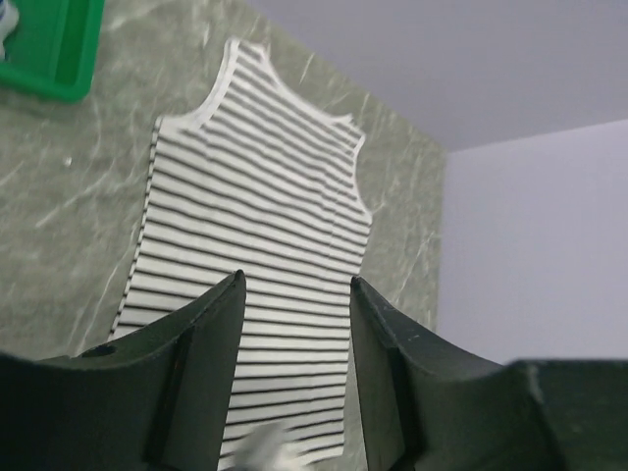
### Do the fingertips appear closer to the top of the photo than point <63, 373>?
yes

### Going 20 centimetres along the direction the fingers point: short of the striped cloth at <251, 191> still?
yes

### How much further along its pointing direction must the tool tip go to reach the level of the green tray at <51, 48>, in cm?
~27.0 centimetres

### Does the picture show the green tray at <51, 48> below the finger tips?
no

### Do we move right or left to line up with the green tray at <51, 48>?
left

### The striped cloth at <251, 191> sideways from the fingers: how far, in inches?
left by 3.1 inches

